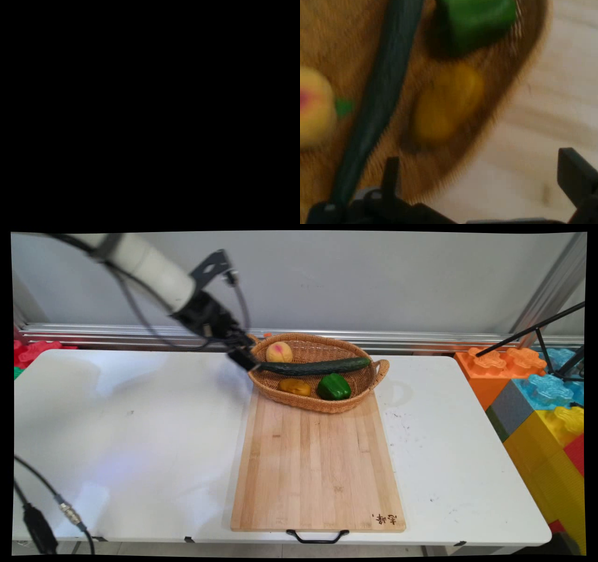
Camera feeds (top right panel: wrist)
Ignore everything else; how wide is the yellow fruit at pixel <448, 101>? 53 millimeters
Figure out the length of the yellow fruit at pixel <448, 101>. 94 millimeters
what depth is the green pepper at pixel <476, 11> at 368 millimeters
